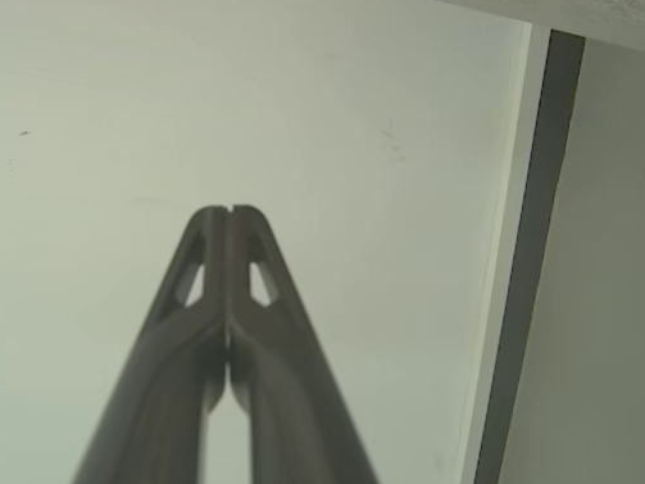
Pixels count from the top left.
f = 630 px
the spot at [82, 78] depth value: 58.4 cm
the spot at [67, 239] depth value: 66.0 cm
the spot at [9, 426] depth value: 75.9 cm
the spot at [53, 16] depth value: 55.1 cm
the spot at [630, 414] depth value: 69.8 cm
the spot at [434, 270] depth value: 78.5 cm
